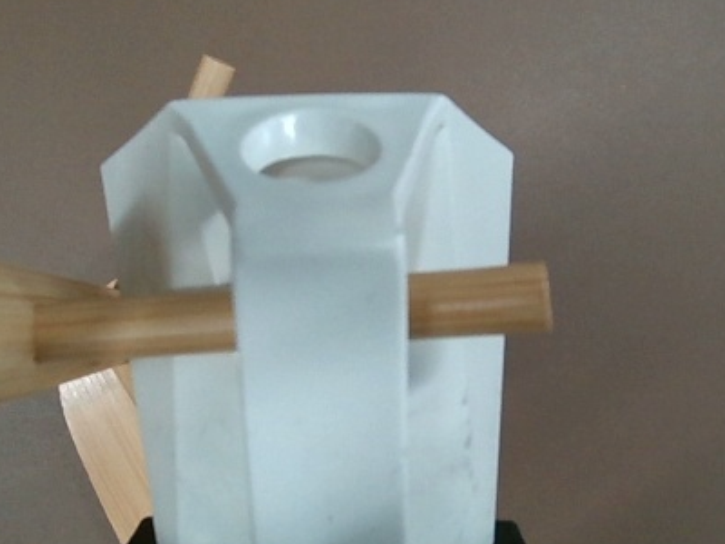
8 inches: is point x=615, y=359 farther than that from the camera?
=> Yes.
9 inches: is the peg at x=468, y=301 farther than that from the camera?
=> No.
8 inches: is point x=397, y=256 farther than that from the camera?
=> No.
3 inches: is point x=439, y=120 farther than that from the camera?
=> Yes.
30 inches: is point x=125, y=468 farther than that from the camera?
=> No.
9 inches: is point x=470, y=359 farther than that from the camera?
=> No.
